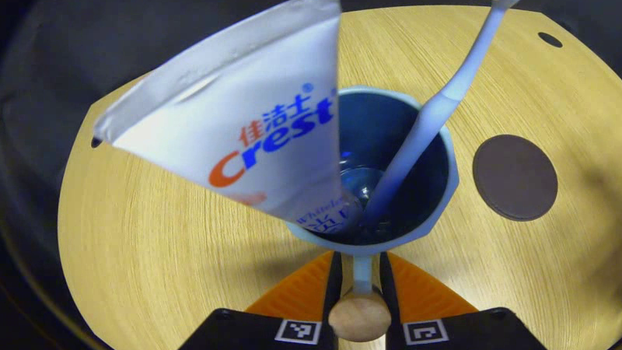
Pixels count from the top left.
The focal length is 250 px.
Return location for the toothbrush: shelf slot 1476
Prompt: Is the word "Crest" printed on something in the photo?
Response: Yes, the word "Crest" is printed on the white tube.

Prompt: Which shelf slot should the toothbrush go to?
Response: Shelf slot 1476

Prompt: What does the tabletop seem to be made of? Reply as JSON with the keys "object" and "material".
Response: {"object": "tabletop", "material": "wood"}

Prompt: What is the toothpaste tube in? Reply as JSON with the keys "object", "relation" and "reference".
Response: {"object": "toothpaste tube", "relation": "in", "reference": "blue cup"}

Prompt: what depth is the spot at 334,269 at
In inches, please. Tell me briefly.
Response: Around 4.7 in.

Prompt: What distance separates the spot at 492,90 from the camera, in inches? Tell me briefly.
Response: 8.8 in, roughly.

